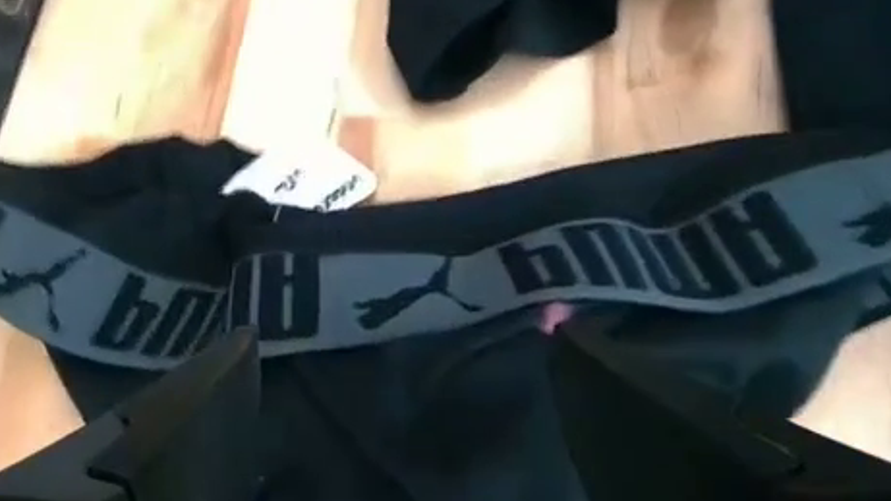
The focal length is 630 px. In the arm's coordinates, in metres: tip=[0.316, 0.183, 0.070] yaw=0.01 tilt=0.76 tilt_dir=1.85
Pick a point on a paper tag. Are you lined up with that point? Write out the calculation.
Paper tag: pixel (302, 182)
Spot straight below the gripper: (454, 392)
Gap right in the image ≈ -0.048 m
Gap up in the image ≈ 0.072 m
Image right, in the arm's axes = (cos(yaw), sin(yaw)) = (cos(0.01), sin(0.01)) = (1.000, 0.010)
Image up, in the arm's axes = (-sin(yaw), cos(yaw)) = (-0.010, 1.000)
Move = gap right · image right + gap up · image up = -0.048 · (1.000, 0.010) + 0.072 · (-0.010, 1.000) = (-0.049, 0.072) m
New position = tip + move = (0.316, 0.183) + (-0.049, 0.072) = (0.267, 0.255) m
Distance to move = √((-0.049)² + 0.072²) = 0.087 m
Lined up (within 0.02 m)? 0.087 ≥ 0.02, so no
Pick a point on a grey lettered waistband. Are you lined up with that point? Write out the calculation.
Grey lettered waistband: pixel (499, 279)
Spot straight below the gripper: (454, 392)
Gap right in the image ≈ 0.014 m
Gap up in the image ≈ 0.030 m
Image right, in the arm's axes = (cos(yaw), sin(yaw)) = (cos(0.01), sin(0.01)) = (1.000, 0.010)
Image up, in the arm's axes = (-sin(yaw), cos(yaw)) = (-0.010, 1.000)
Move = gap right · image right + gap up · image up = 0.014 · (1.000, 0.010) + 0.030 · (-0.010, 1.000) = (0.014, 0.030) m
New position = tip + move = (0.316, 0.183) + (0.014, 0.030) = (0.330, 0.213) m
Distance to move = √(0.014² + 0.030²) = 0.033 m
Lined up (within 0.02 m)? 0.033 ≥ 0.02, so no
